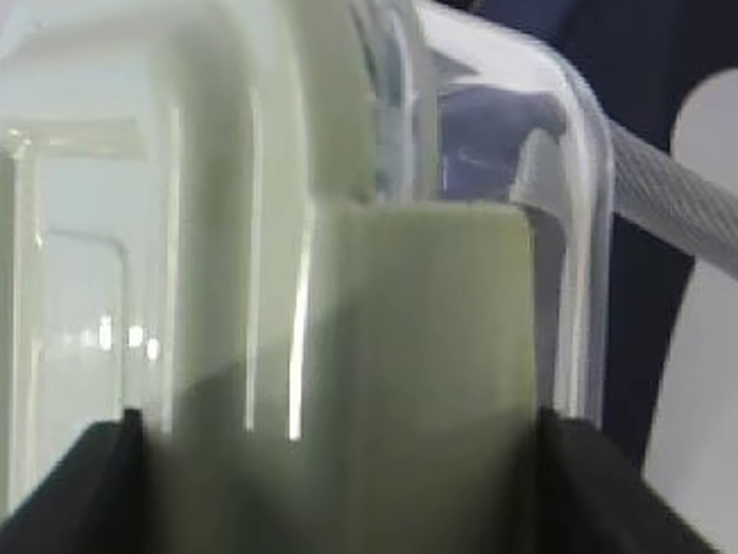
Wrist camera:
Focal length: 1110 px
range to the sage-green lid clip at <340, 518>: 98 mm.
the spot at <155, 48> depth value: 114 mm.
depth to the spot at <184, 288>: 107 mm.
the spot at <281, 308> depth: 101 mm.
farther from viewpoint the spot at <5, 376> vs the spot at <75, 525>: The spot at <5, 376>.
